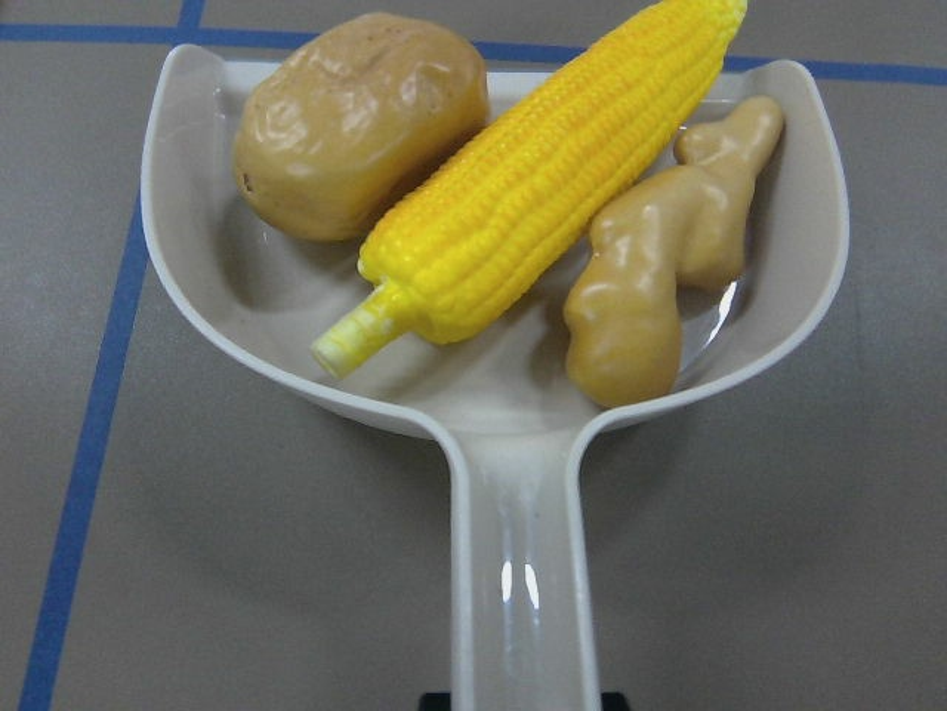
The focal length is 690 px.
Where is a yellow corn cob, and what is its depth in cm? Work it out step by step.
Position in the image: (459, 251)
Opposite edges: (487, 128), (579, 235)
Apparent span = sqrt((579 - 487)^2 + (235 - 128)^2) = 141 px
Actual span ≈ 4.5 cm
Depth = focal length * actual span / apparent span = 690 * 4.5 / 141 = 22.0 cm
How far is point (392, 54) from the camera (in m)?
0.214
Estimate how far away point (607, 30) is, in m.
0.316
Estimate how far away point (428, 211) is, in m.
0.209
